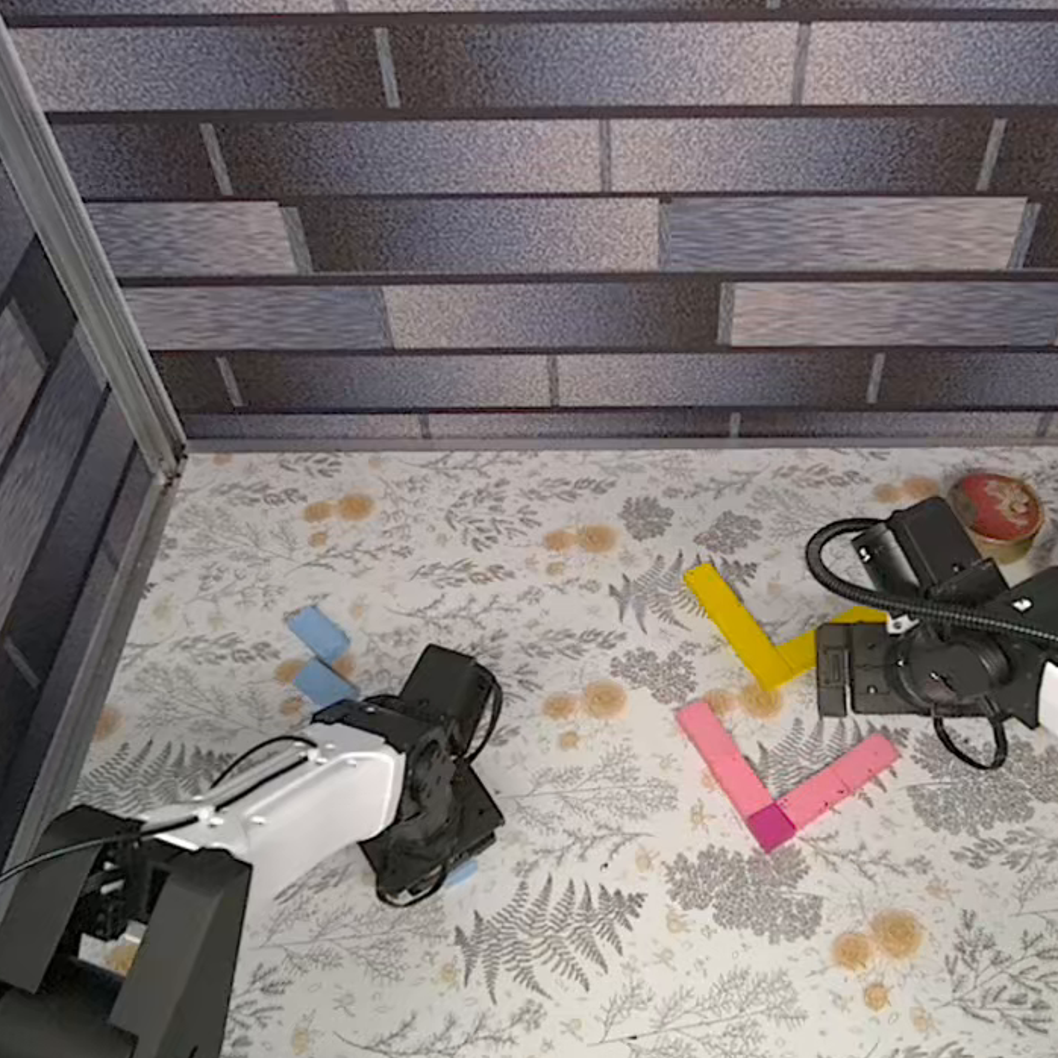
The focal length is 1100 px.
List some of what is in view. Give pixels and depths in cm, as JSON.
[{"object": "pink block three", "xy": [738, 775], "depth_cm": 97.1}, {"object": "yellow block", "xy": [717, 597], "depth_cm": 109.7}, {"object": "pink block two", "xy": [816, 796], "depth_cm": 96.1}, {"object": "pink block five", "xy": [710, 737], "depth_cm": 100.4}, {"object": "magenta small cube", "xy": [772, 825], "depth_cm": 94.2}, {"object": "pink block one", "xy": [860, 766], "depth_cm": 98.0}]
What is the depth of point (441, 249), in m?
1.082
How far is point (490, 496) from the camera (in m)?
1.192
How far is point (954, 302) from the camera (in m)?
1.141
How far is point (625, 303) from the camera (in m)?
1.140
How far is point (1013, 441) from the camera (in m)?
1.263
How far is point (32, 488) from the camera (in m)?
1.012
